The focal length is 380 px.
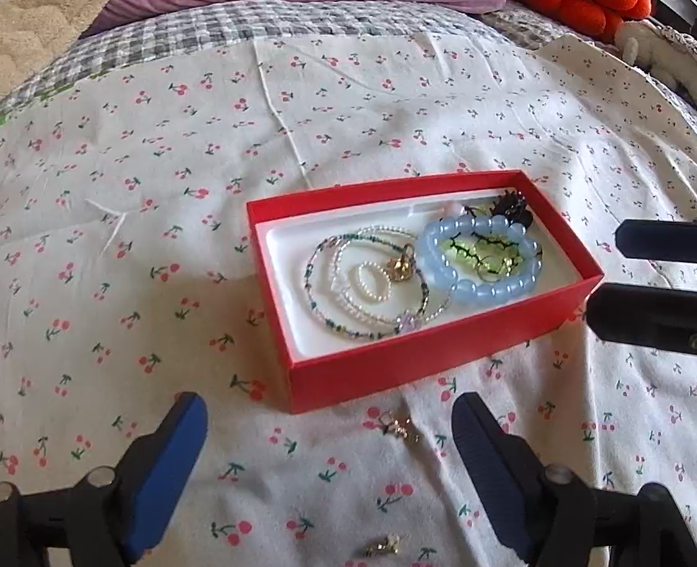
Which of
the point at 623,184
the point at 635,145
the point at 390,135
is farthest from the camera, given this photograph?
the point at 635,145

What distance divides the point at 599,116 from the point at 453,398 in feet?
1.54

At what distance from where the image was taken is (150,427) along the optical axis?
0.519 feet

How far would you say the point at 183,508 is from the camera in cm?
14.2

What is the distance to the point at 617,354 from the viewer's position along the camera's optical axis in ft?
0.71

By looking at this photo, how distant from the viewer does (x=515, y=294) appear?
19.1 centimetres

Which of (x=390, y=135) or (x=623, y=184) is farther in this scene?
(x=623, y=184)

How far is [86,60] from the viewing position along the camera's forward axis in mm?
311

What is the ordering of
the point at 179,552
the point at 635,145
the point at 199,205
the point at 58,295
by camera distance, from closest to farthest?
1. the point at 179,552
2. the point at 58,295
3. the point at 199,205
4. the point at 635,145

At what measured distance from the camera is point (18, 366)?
0.542 ft

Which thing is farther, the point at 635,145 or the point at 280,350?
the point at 635,145

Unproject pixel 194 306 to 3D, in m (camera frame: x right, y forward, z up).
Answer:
(-0.083, 0.195, -0.012)

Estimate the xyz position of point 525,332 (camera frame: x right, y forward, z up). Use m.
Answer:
(0.101, 0.201, -0.027)

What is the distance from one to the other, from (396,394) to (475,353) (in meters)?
0.05

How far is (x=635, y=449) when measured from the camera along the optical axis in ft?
0.57

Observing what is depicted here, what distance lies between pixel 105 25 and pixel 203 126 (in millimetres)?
370

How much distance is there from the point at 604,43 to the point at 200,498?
112.9cm

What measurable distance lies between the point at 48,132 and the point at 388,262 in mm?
346

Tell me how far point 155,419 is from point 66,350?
75 millimetres

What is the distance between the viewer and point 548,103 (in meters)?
0.39

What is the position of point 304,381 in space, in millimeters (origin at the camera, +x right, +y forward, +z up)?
(-17, 149, -39)

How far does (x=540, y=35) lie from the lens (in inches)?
20.82

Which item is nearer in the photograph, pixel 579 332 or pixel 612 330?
pixel 612 330
